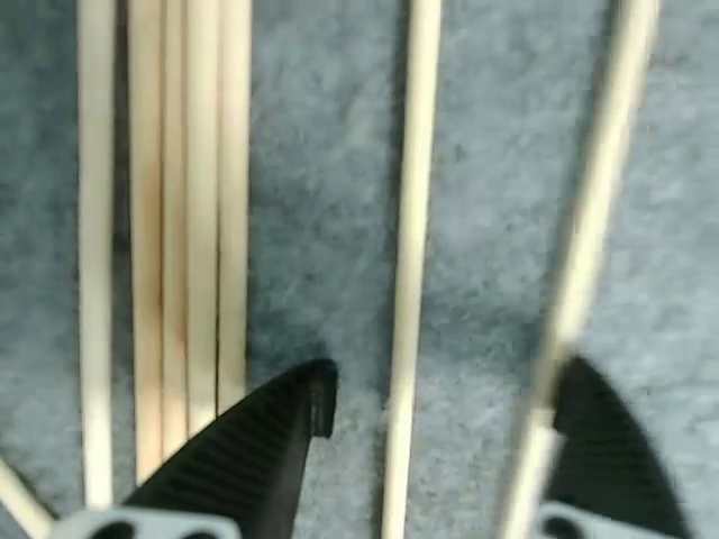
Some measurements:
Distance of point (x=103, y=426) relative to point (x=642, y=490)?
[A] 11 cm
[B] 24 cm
A

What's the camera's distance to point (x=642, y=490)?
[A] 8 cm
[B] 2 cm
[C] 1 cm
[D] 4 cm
A

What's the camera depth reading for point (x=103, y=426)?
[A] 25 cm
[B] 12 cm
B

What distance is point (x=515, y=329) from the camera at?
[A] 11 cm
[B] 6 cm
A

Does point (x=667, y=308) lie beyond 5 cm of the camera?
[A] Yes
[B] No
A

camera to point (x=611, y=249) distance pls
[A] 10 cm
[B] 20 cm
A

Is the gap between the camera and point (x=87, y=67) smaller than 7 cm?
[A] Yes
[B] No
B

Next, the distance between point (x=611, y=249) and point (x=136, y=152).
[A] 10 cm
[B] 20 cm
A

